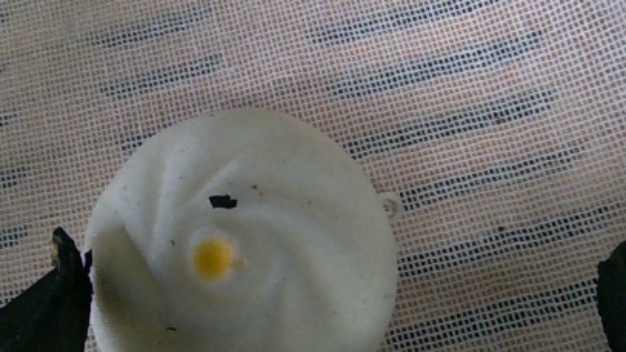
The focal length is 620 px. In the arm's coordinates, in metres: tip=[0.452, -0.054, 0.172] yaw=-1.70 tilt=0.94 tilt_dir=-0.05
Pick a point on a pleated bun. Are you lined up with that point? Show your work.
Pleated bun: pixel (236, 263)
Going straight down, the gripper lands at: (336, 279)
Offset right in the image: about -0.015 m
Offset up in the image: about -0.001 m
Image right, in the arm's axes = (cos(yaw), sin(yaw)) = (cos(-1.70), sin(-1.70)) = (-0.129, -0.992)
Image up, in the arm's axes = (-sin(yaw), cos(yaw)) = (0.992, -0.129)
Move = offset right * image right + offset up * image up = -0.015 * (-0.129, -0.992) + (-0.001) * (0.992, -0.129) = (0.001, 0.015) m
Target = tip + move = (0.452, -0.054) + (0.001, 0.015) = (0.453, -0.039) m
Length of the move = sqrt(0.001^2 + 0.015^2) = 0.015 m
Lined up (within 0.02 m)? 0.015 < 0.02, so yes
